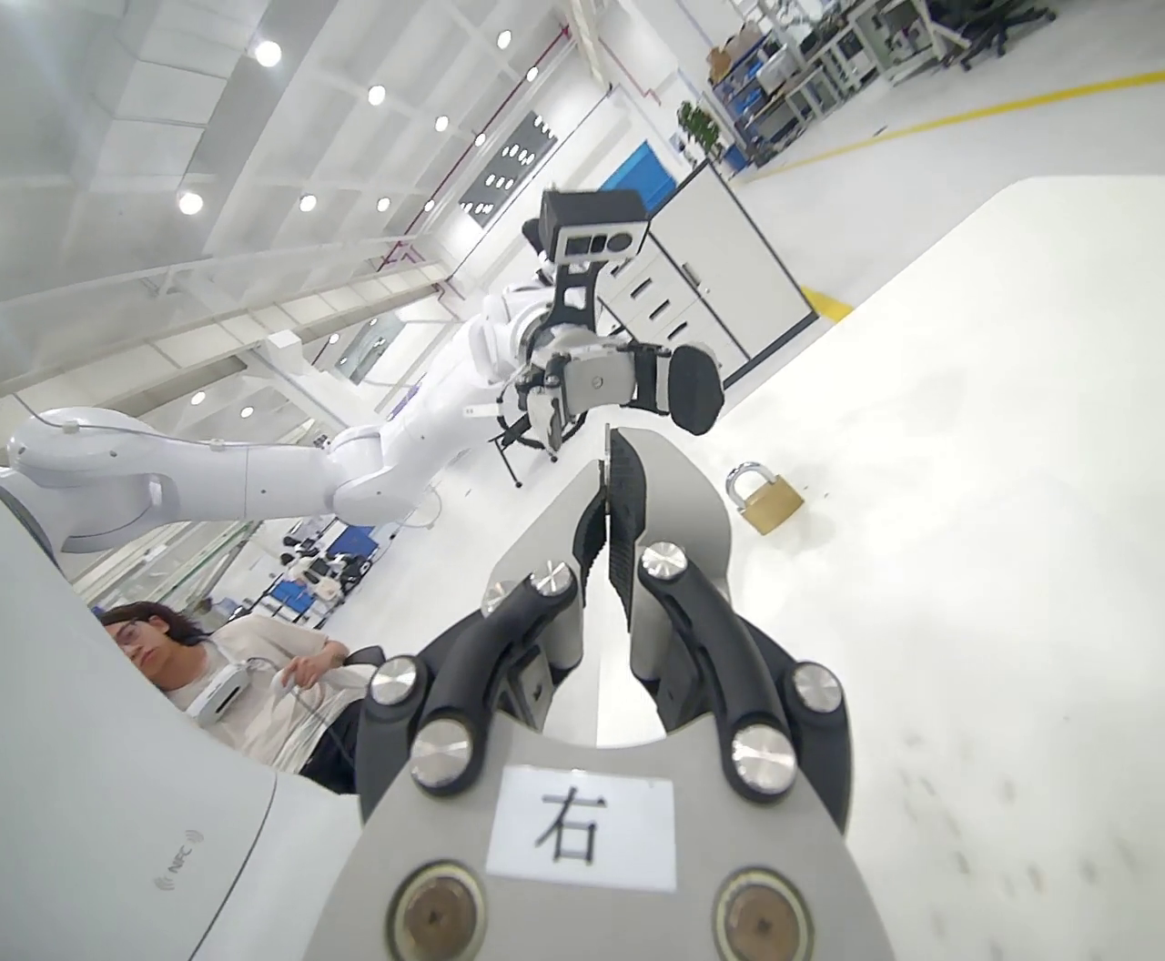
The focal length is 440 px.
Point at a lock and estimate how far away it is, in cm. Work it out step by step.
Location: (764, 501)
Edge pixels: (740, 514), (779, 475)
Size in pixels = √((779 - 740)² + (514 - 475)²) = 55 px
Actual size ≈ 4.5 cm
Depth = focal length × actual size / size in pixels = 440 × 4.5 / 55 = 36.0 cm
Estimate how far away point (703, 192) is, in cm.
186.3
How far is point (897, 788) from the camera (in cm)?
18.4
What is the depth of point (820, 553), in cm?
30.6
